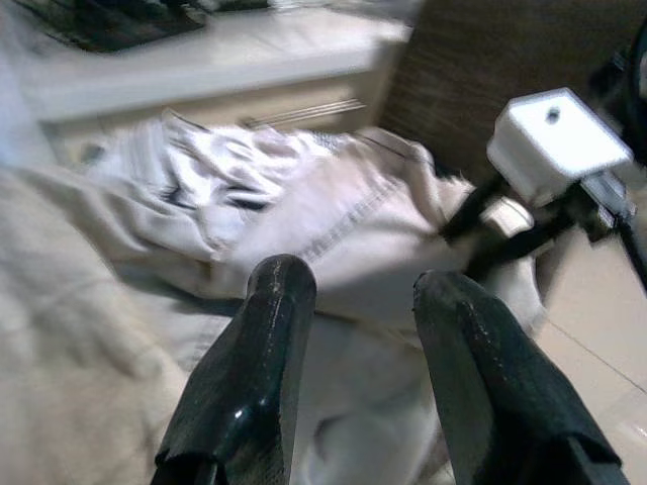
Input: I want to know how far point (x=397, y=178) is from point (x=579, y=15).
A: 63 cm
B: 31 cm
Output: B
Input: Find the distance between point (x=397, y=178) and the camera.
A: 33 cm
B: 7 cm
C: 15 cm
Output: A
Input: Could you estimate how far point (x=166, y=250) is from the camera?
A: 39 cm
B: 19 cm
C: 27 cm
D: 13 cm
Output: C
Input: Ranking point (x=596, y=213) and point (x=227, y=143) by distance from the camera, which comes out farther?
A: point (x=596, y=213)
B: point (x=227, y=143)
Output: B
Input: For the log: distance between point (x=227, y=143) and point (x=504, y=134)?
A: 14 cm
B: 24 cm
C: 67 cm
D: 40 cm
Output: B
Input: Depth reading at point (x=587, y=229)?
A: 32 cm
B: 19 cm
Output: B
